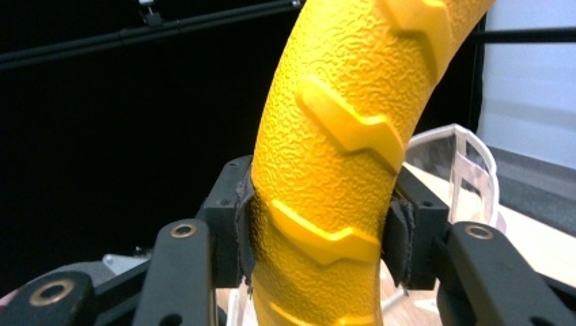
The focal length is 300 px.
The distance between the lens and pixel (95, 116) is 1.003 m.
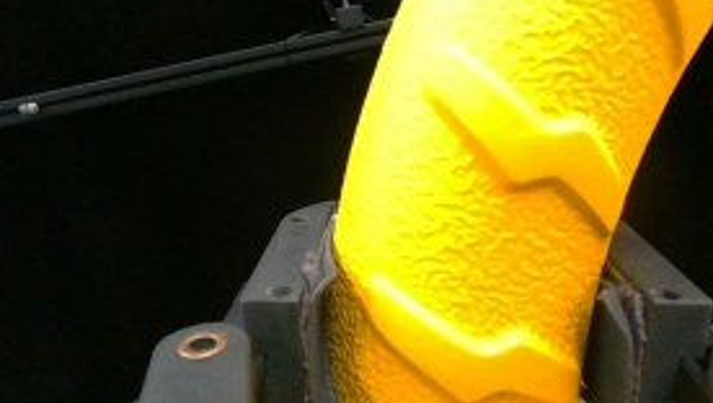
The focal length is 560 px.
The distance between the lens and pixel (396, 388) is 0.078 m.
